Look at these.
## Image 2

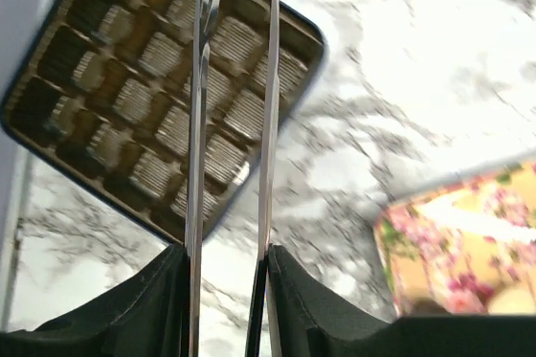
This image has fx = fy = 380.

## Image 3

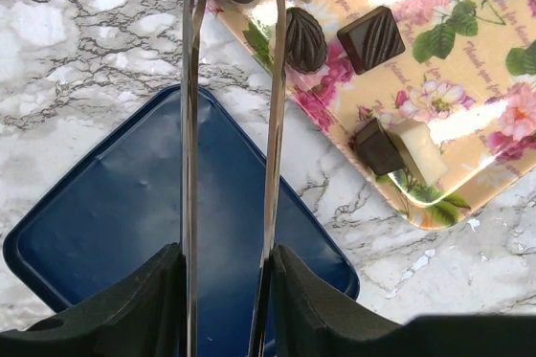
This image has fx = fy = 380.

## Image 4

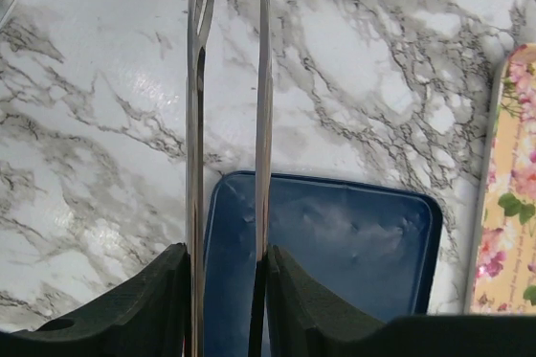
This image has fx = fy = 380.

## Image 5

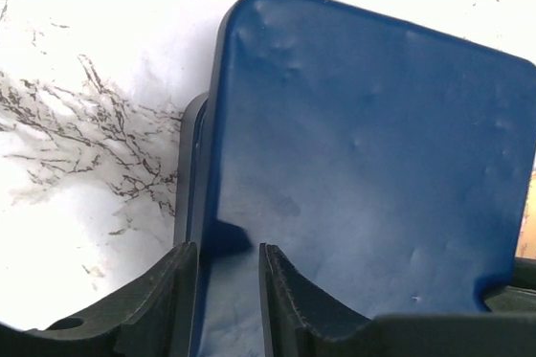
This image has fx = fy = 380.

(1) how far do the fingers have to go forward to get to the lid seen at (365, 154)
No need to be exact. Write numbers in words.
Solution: Thirty-nine millimetres.
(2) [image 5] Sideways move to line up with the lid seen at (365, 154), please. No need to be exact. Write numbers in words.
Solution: Fifty-nine millimetres right.
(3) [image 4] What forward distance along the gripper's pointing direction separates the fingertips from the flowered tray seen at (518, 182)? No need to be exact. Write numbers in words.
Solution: One hundred thirty-four millimetres.
